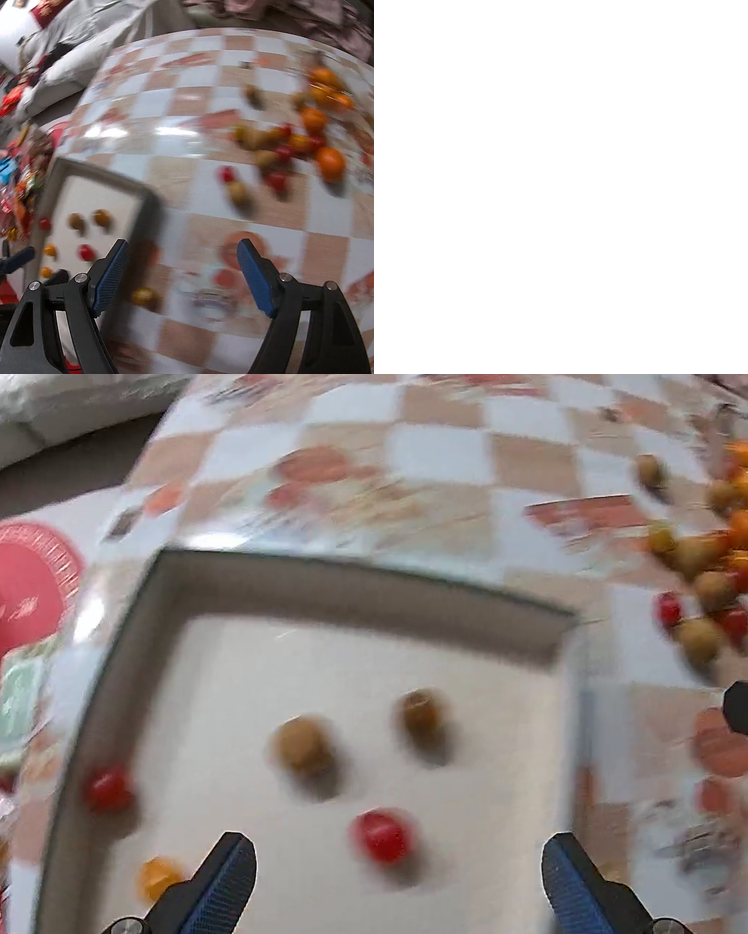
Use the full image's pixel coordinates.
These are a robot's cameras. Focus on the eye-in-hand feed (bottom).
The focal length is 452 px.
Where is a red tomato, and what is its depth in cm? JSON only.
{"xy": [384, 835], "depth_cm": 16.7}
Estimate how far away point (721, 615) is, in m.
0.227
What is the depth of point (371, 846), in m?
0.167
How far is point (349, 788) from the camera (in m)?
0.191
